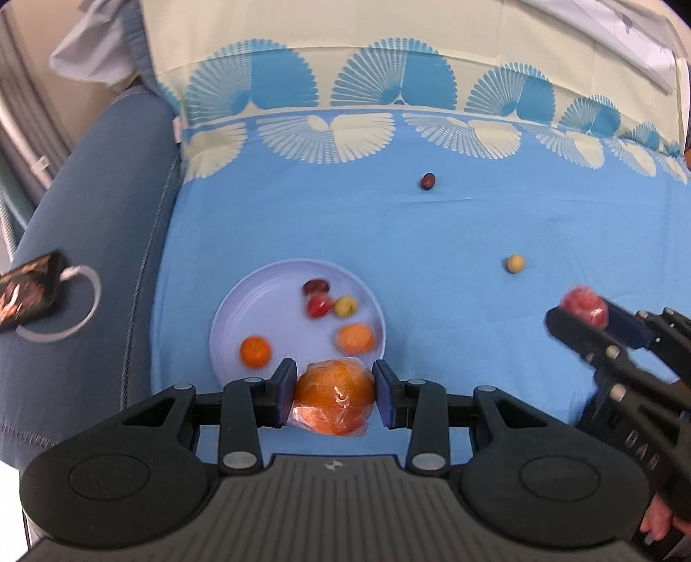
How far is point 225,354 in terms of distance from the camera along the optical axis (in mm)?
346

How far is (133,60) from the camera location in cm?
43.0

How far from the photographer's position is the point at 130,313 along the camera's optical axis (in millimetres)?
336

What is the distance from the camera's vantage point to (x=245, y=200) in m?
0.494

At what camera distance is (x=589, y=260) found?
416 millimetres

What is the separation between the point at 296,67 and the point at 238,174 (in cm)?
23.9

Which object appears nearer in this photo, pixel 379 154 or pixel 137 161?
pixel 137 161

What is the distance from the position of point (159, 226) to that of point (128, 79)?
0.392 meters

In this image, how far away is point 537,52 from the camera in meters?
0.468

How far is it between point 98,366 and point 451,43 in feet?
2.554

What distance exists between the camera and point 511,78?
528 mm

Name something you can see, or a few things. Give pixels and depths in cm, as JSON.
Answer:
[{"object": "wrapped orange", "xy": [334, 398], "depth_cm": 12.4}]

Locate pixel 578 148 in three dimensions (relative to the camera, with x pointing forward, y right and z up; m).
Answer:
(0.569, 0.597, 0.344)

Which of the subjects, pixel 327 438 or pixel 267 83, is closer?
pixel 327 438

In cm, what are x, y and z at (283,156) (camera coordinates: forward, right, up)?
(54.6, -9.7, 24.1)

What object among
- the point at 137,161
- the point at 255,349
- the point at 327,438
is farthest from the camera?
the point at 137,161

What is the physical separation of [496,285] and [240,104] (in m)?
0.554

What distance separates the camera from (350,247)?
44.0 centimetres
